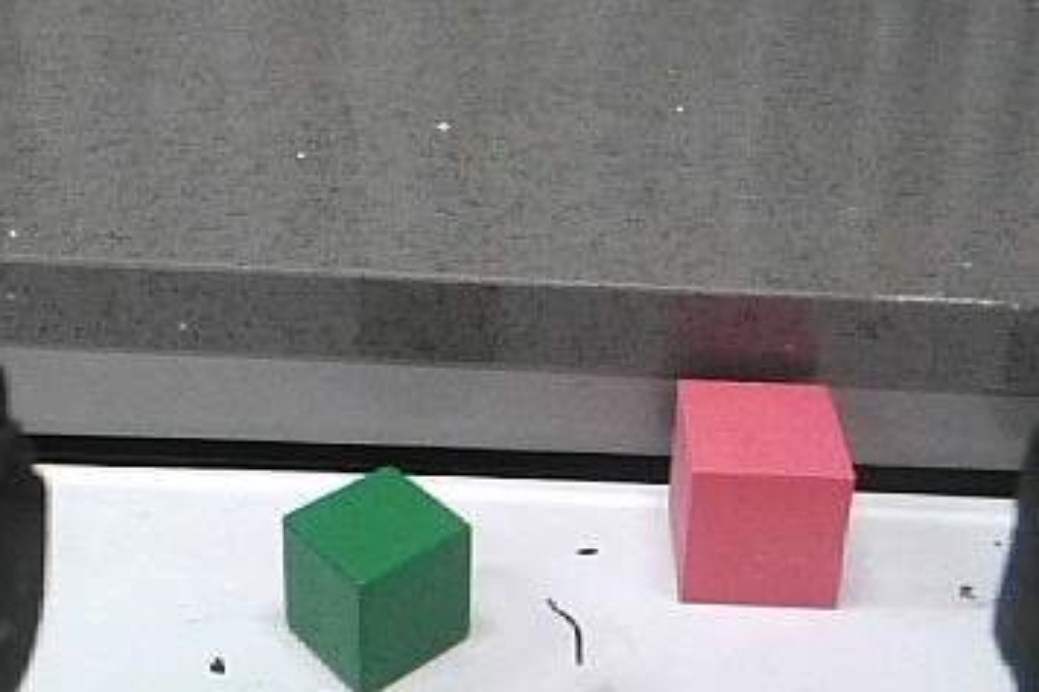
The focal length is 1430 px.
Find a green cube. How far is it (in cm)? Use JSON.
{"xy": [380, 556], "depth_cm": 47.8}
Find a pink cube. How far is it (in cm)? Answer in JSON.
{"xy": [763, 477], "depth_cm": 51.0}
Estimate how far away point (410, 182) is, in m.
0.64
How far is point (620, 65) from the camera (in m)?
0.78
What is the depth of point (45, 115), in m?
0.69
